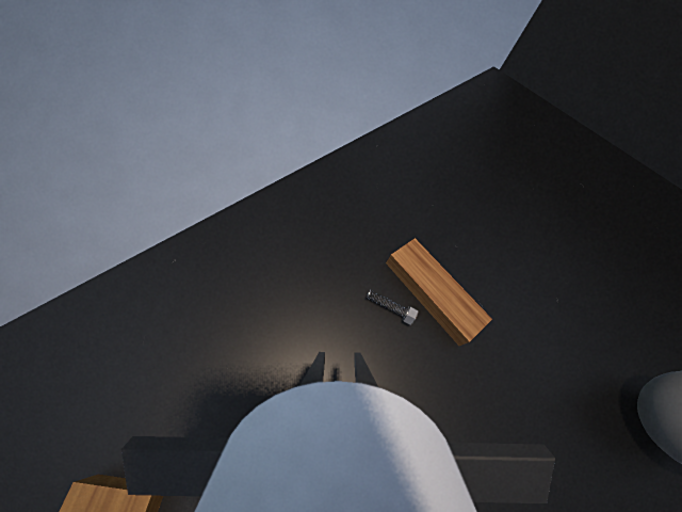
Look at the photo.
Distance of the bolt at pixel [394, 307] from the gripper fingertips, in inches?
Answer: 3.4 in
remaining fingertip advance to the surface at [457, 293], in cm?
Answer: 8.4 cm
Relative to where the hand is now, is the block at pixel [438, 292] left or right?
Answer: right
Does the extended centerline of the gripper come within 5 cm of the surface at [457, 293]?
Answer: nope
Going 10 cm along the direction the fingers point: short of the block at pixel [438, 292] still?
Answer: nope
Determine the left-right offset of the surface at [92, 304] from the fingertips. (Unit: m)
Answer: left by 0.176 m
